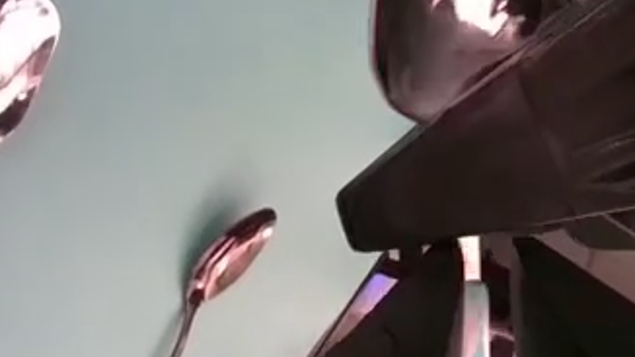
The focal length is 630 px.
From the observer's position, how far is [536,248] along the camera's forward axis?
0.095m

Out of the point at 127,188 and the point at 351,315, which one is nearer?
the point at 127,188

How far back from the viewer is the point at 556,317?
7.4 centimetres

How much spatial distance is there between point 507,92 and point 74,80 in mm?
157

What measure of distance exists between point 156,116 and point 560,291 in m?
0.200

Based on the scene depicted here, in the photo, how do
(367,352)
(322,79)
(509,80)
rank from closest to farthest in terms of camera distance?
(367,352) → (509,80) → (322,79)

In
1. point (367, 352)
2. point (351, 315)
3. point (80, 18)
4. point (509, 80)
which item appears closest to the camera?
point (367, 352)

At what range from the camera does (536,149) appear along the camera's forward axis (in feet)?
0.338

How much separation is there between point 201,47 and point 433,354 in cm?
21.9

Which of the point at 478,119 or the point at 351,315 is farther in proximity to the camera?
the point at 351,315

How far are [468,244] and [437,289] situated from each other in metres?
0.027

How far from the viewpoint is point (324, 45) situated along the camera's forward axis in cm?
34.7

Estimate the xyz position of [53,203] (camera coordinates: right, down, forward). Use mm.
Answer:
(-84, 8, 222)

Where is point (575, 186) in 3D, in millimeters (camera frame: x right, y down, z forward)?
(44, 1, 103)

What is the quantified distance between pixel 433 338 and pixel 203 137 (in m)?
0.224

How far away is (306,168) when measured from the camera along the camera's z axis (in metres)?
0.370

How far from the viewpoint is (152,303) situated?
28.3cm

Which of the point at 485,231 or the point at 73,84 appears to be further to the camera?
the point at 73,84

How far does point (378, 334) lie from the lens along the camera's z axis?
0.229 ft

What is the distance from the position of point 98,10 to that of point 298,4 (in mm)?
121

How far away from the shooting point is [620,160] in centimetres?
10.3

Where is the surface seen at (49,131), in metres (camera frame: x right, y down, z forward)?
(-0.082, -0.015, 0.214)

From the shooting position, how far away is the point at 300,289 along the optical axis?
0.408 metres
